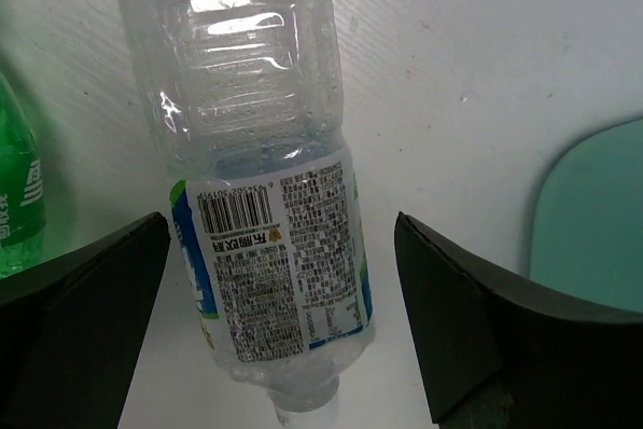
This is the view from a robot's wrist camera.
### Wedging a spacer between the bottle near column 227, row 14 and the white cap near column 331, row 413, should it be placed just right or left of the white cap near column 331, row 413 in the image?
left

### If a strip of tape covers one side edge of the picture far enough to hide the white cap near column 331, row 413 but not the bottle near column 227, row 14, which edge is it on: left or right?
right

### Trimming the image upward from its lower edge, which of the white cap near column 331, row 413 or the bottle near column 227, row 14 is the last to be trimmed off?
the bottle

